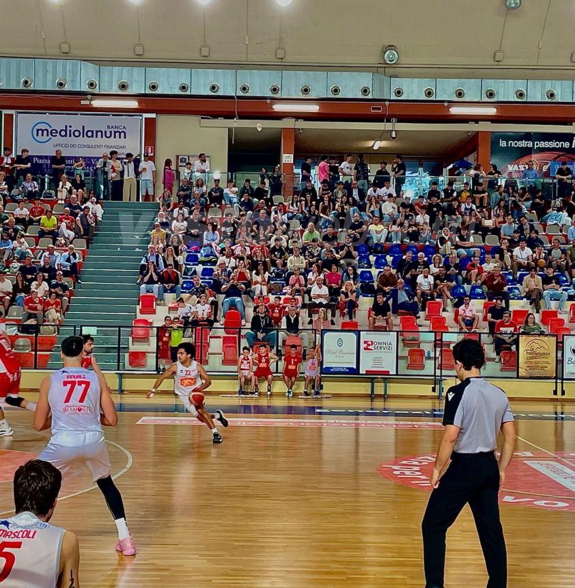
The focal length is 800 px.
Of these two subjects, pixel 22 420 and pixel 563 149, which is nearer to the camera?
pixel 22 420

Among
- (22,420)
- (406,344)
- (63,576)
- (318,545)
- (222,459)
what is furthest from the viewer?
(406,344)

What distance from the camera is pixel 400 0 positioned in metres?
28.7

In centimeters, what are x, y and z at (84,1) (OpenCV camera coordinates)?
(-735, -1056, 2881)

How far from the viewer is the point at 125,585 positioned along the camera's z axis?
608 cm

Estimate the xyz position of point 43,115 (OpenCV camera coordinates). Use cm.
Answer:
(-986, -721, 3216)

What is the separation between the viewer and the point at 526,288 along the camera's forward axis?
903 inches

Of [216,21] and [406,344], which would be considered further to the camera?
[216,21]

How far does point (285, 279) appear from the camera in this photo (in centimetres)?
2320

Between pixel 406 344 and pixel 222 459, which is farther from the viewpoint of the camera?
pixel 406 344

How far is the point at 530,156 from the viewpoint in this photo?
1331 inches

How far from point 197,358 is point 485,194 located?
44.6 feet

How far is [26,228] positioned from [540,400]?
657 inches

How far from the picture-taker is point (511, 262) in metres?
24.6

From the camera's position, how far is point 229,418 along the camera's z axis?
1573 centimetres

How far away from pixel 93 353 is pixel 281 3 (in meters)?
15.3

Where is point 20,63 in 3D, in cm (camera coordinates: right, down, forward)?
(-1033, -891, 3078)

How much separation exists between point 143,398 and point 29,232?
9702 millimetres

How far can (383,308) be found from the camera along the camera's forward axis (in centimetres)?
2069

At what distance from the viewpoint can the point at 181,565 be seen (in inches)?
260

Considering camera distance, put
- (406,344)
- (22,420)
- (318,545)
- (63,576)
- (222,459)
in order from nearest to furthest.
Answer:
(63,576) < (318,545) < (222,459) < (22,420) < (406,344)

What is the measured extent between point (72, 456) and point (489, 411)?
350cm

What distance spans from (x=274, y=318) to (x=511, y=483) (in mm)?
10788
